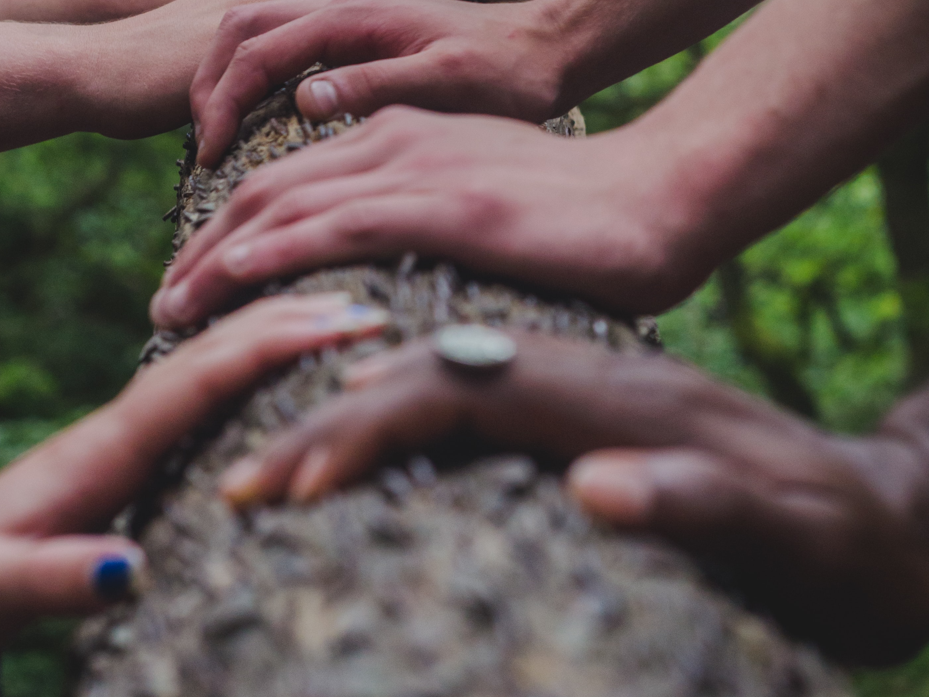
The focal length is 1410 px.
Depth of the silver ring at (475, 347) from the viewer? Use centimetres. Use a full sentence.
The z-distance from the camera to the silver ring at (475, 347) is 36.6 cm.
